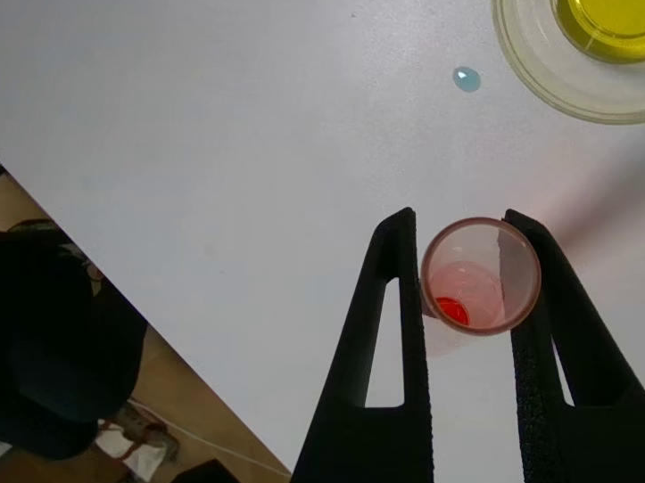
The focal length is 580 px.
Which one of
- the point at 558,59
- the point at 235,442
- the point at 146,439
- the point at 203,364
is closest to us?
the point at 558,59

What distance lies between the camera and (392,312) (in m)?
0.350

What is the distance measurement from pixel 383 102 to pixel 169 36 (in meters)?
0.134

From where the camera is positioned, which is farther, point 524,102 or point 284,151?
point 284,151

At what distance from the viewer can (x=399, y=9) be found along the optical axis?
0.262 m

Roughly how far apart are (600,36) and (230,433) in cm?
205.8

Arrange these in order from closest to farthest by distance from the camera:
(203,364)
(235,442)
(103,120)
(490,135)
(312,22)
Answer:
1. (490,135)
2. (312,22)
3. (103,120)
4. (203,364)
5. (235,442)

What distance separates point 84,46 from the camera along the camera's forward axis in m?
0.379

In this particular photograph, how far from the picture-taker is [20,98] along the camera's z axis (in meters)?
0.435

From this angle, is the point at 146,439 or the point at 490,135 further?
the point at 146,439

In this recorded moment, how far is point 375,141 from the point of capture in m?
0.300

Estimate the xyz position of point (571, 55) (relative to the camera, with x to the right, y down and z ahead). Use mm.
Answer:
(104, -78, 228)

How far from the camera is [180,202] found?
0.401m

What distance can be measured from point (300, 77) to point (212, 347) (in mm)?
238

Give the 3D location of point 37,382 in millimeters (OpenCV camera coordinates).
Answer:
(-522, 265, 1160)

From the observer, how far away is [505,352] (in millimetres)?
319

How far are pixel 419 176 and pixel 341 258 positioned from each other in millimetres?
80

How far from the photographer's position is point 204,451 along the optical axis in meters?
2.240

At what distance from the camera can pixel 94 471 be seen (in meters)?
2.300

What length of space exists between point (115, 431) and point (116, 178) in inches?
81.00

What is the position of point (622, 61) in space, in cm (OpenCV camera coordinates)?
(12.2, -7.4, 21.9)

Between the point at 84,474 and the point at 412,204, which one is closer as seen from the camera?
the point at 412,204

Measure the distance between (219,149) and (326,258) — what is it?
92 millimetres
